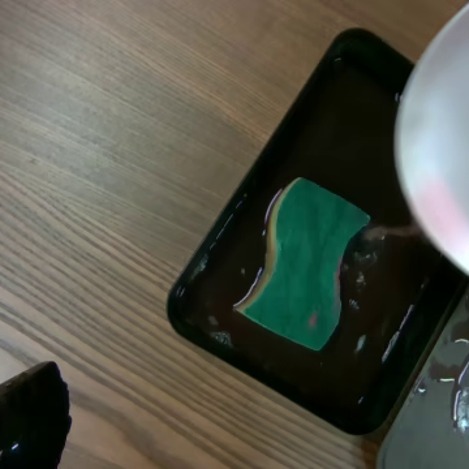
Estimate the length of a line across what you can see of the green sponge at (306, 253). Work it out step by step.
Real size ≈ 11.9 cm
Edges: (278, 335), (329, 191)
Size in the image = sqrt((329 - 278)^2 + (335 - 191)^2) = 153 px
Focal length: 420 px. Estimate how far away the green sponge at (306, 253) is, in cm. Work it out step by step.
Depth = focal length * real size / size in the image = 420 * 11.9 / 153 = 32.7 cm
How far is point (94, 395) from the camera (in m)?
0.314
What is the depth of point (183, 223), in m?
0.333
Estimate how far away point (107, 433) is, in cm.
31.5
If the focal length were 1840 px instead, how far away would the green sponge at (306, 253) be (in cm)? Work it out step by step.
Depth = focal length * real size / size in the image = 1840 * 11.9 / 153 = 143.1 cm
